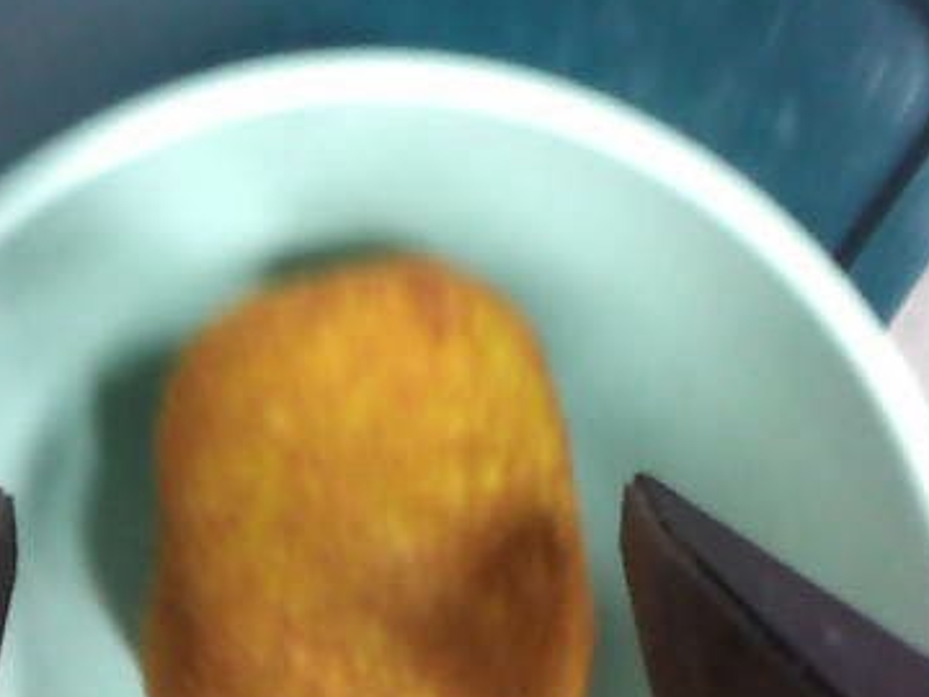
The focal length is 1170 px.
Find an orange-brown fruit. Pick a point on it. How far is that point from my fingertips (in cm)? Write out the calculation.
Where the fingertips would meet: pixel (333, 515), depth ≈ 12.3 cm
Orange-brown fruit: pixel (370, 553), depth ≈ 12.9 cm
Forward = object depth − fingertip depth = 12.9 − 12.3 = 0.6 cm
Right of the fingertips ≈ 0.4 cm
Down from the fingertips ≈ 0.6 cm
Total distance = √(forward² + right² + down²) = √(0.6² + 0.4² + 0.6²) = 0.9 cm
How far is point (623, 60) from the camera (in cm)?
19.1
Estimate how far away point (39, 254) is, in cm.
13.8
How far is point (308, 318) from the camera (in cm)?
14.3
